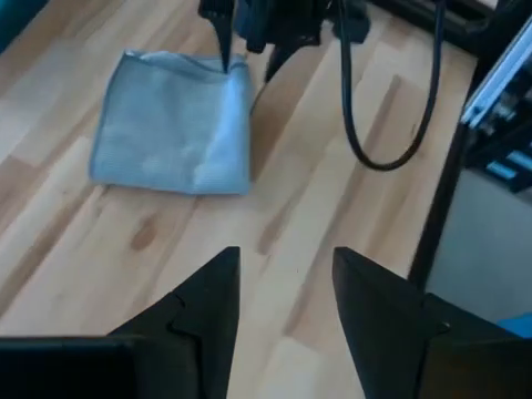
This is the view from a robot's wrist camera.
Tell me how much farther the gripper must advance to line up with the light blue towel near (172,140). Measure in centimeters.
27.0 cm
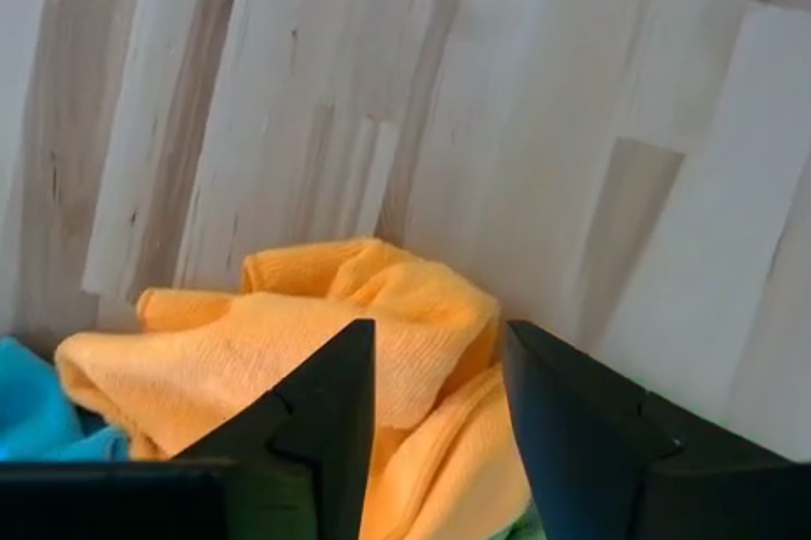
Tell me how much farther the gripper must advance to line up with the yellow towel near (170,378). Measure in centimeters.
10.3 cm
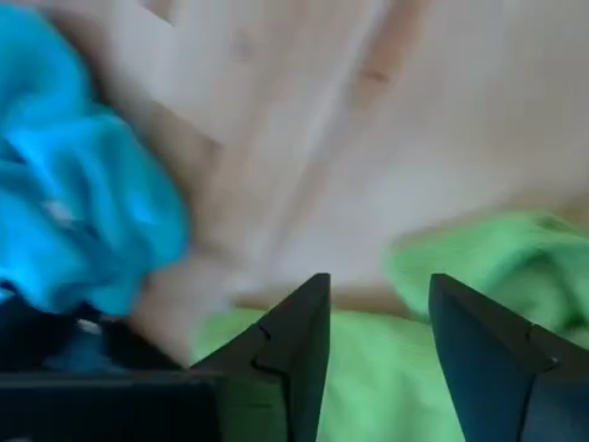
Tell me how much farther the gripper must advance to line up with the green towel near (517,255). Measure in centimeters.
3.6 cm
